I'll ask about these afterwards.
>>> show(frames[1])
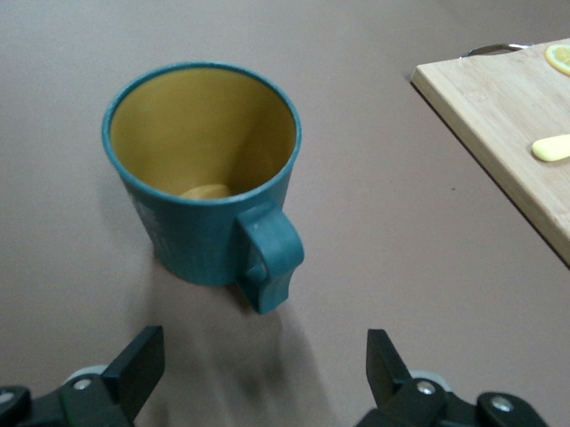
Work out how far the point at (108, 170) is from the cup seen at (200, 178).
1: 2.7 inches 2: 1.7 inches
1

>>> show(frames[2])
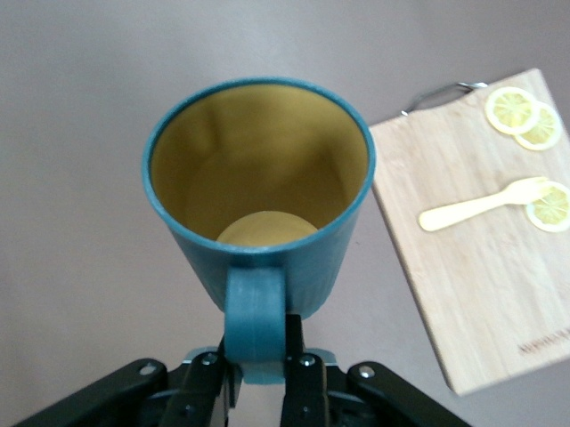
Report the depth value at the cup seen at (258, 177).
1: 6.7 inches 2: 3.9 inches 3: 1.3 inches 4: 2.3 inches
1

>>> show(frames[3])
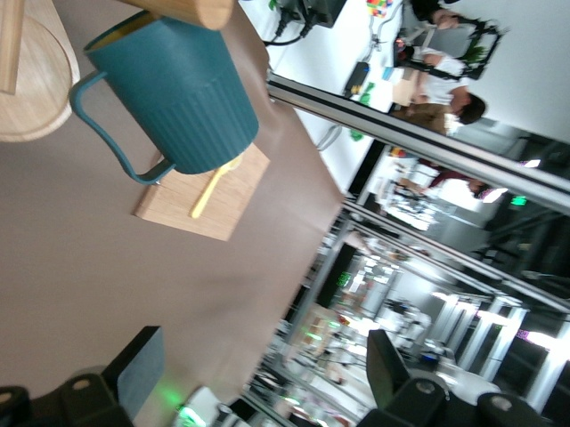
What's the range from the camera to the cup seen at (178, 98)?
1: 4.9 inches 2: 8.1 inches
2

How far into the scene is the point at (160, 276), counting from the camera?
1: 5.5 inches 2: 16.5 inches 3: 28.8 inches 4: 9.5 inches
3

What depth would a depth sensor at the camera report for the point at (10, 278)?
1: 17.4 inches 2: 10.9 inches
1

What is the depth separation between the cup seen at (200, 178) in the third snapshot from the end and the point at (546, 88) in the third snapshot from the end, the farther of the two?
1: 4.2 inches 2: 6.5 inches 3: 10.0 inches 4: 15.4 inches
1

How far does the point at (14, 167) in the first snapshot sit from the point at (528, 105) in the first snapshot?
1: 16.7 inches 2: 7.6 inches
1

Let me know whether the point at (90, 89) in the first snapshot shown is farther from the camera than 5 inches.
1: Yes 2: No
1

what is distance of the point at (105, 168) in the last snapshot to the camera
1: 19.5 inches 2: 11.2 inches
1

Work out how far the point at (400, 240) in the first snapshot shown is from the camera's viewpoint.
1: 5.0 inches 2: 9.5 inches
2

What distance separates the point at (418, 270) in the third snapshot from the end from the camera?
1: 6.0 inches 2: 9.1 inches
2

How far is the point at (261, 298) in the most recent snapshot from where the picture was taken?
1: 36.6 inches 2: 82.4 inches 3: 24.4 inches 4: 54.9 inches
4

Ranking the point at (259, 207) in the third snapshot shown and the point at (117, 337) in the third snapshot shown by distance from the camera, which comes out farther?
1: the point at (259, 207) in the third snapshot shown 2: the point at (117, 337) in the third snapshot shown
1

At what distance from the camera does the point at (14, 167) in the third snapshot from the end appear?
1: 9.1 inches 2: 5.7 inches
1

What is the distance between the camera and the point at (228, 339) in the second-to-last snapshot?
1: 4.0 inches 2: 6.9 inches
1

